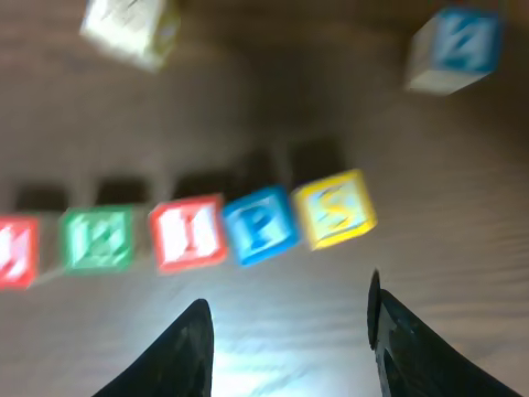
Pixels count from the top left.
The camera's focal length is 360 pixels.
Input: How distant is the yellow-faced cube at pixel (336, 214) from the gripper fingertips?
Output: Around 8.5 cm
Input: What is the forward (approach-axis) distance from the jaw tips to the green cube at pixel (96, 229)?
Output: Around 6.7 cm
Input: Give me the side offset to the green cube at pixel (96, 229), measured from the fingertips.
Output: 8.4 cm to the left
